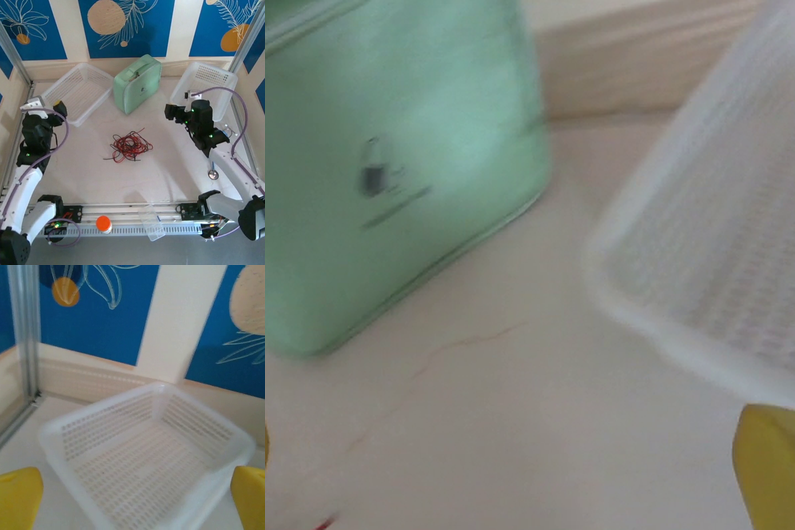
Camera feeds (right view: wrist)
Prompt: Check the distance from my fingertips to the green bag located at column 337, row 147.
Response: around 0.247 meters

